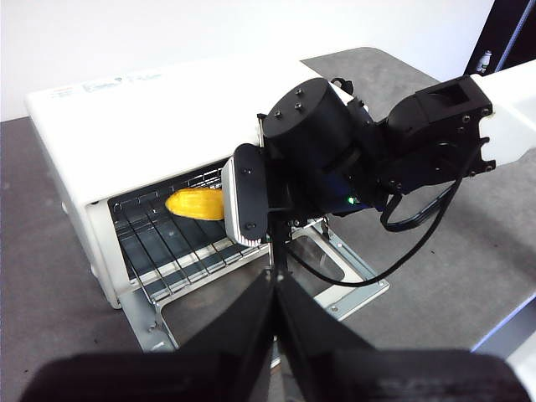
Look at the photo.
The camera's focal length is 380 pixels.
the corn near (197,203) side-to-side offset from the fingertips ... Left by 7cm
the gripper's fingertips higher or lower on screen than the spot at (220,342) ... Higher
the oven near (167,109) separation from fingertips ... 36cm
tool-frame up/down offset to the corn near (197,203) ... Down by 5cm
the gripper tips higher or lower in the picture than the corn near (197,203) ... Lower
